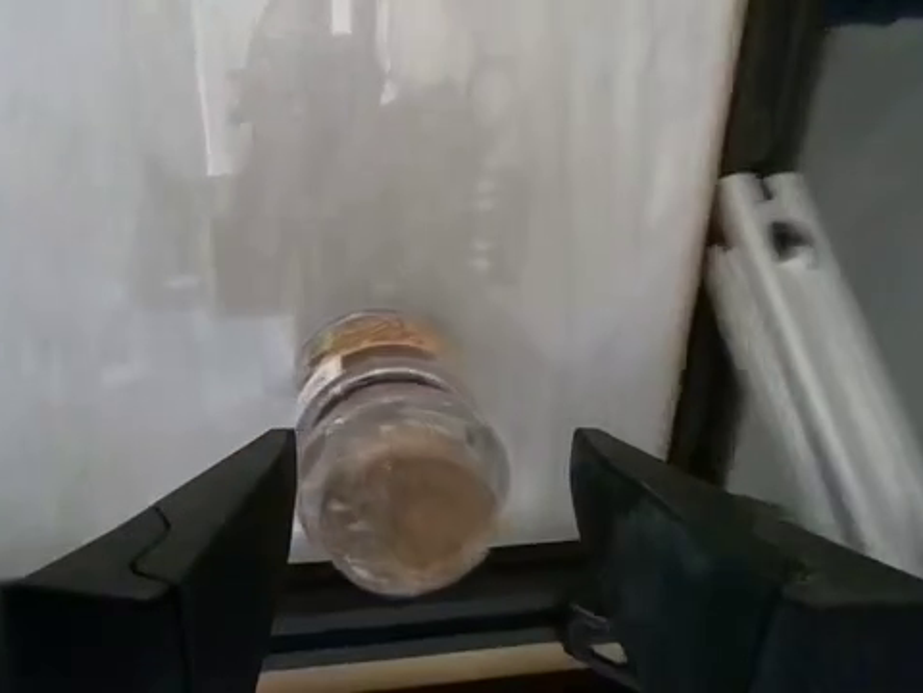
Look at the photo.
Query: Quick one: depth of the cork jar at (399,453) (m)?
Result: 0.11m
